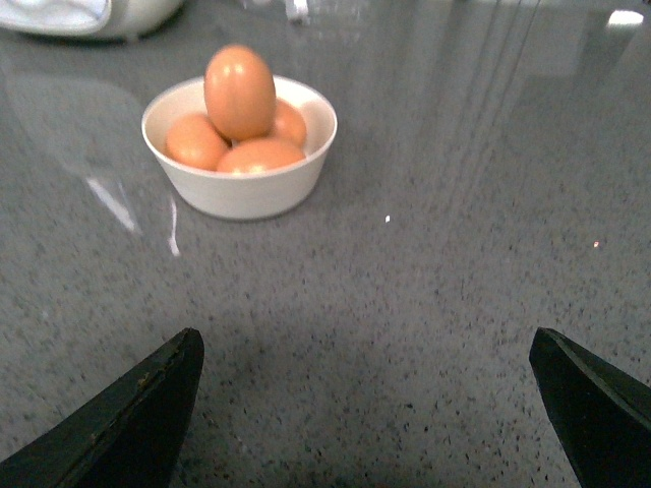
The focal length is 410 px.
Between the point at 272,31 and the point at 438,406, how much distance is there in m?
0.453

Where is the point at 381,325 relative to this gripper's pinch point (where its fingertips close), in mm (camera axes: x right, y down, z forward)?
(21, 18, 113)

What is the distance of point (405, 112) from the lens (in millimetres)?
366

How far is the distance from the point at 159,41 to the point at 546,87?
16.36 inches

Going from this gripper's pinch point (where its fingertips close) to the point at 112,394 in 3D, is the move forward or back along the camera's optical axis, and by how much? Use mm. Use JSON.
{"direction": "back", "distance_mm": 26}

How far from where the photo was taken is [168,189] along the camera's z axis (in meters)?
0.273

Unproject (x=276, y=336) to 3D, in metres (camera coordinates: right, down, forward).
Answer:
(-0.025, 0.044, 0.205)

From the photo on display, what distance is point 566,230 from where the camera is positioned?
27.4 centimetres

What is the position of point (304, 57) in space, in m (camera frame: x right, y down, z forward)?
(-0.023, -0.205, 0.432)

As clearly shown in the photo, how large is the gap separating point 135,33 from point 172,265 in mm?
317

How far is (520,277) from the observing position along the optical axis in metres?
0.242

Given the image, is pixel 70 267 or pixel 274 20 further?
pixel 274 20

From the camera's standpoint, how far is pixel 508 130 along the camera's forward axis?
1.175ft

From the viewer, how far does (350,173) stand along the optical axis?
0.981 ft

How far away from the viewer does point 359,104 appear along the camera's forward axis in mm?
371

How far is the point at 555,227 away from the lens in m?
0.275

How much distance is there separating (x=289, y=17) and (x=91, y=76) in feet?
0.813

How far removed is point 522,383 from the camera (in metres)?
0.196

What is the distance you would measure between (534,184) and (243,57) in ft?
0.747

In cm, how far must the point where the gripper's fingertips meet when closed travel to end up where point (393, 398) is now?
10.1

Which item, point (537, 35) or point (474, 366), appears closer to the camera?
point (474, 366)

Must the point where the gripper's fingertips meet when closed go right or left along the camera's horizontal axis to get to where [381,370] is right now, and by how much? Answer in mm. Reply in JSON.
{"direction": "right", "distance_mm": 19}

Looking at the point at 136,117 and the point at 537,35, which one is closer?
the point at 136,117

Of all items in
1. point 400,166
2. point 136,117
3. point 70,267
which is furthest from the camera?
point 136,117

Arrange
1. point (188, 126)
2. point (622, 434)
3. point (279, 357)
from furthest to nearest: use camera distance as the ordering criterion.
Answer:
point (188, 126) > point (279, 357) > point (622, 434)

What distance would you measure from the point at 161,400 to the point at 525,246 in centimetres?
24.4

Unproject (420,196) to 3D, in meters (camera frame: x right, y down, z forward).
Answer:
(0.067, -0.037, 0.287)
